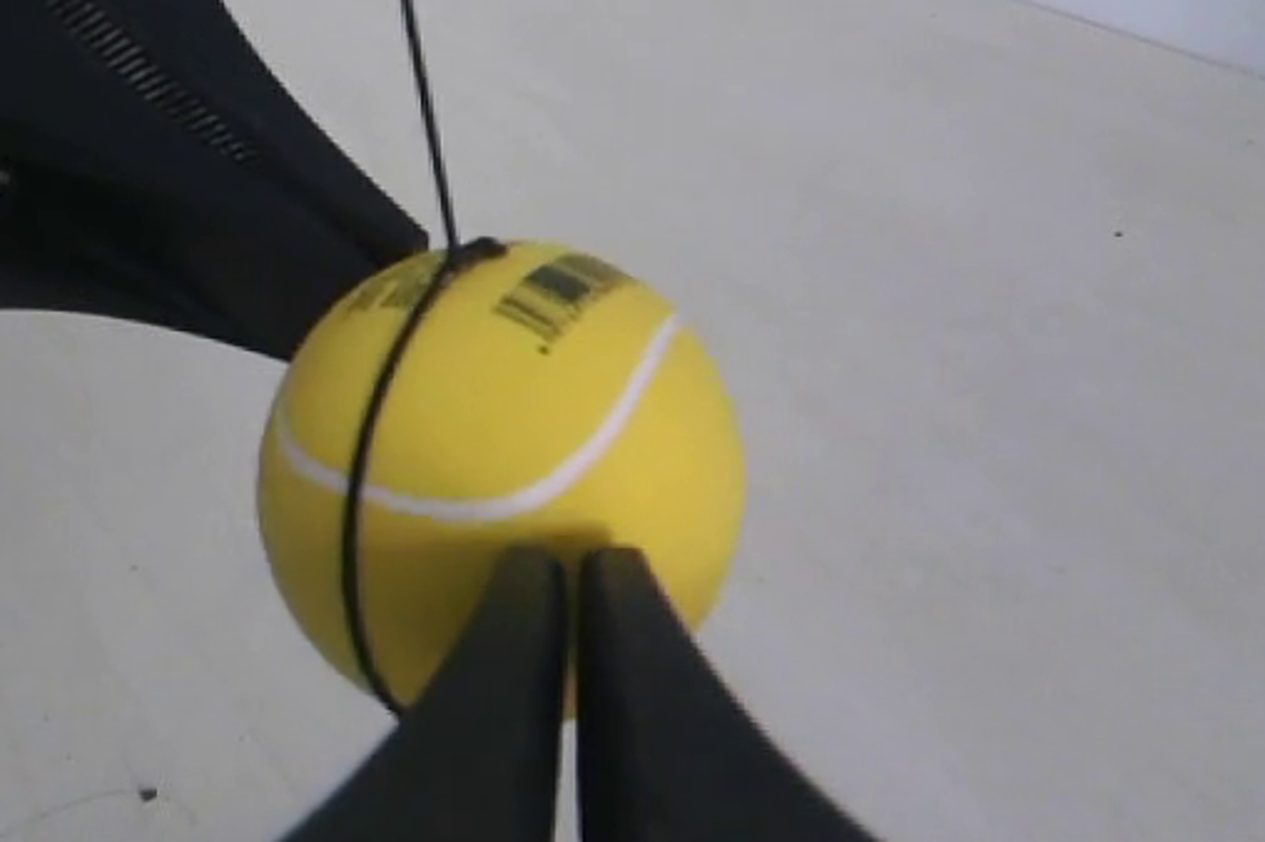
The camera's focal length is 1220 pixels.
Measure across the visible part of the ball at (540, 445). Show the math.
True size ~ 4.9 cm
Endpoints: (261, 522), (727, 395)
Size in pixels = sqrt((727 - 261)**2 + (522 - 395)**2) = 483 px
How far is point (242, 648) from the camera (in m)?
0.313
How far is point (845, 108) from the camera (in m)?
0.539
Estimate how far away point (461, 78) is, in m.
0.603
